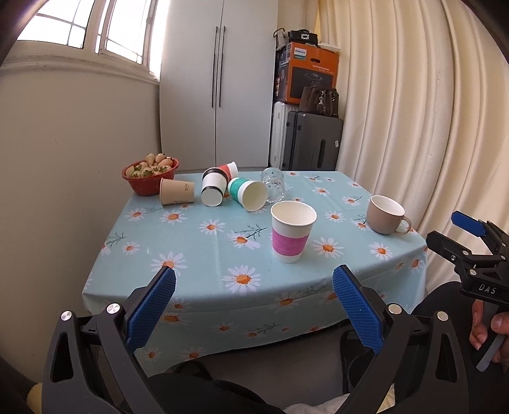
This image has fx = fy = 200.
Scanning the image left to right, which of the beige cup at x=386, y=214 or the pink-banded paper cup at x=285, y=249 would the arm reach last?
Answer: The beige cup.
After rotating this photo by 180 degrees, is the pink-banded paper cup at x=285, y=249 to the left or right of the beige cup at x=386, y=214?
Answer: Right.
